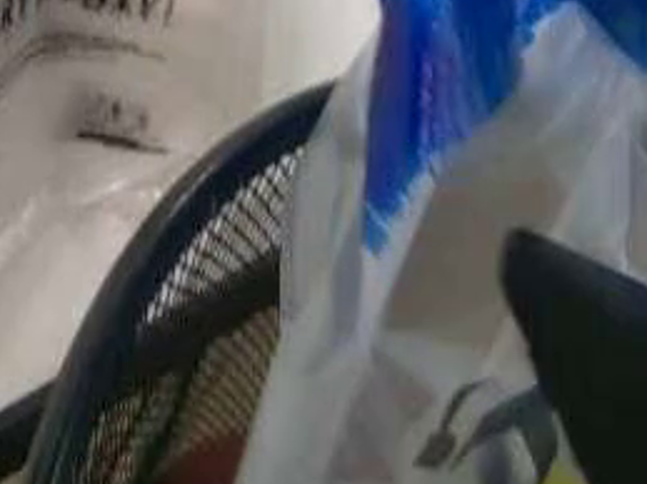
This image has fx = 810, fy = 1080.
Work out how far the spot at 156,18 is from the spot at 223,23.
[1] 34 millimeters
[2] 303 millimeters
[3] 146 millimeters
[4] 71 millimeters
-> 1
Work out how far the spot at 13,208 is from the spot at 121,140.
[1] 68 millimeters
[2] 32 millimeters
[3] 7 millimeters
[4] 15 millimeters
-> 1
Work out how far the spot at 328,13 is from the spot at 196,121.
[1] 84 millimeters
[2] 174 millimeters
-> 2
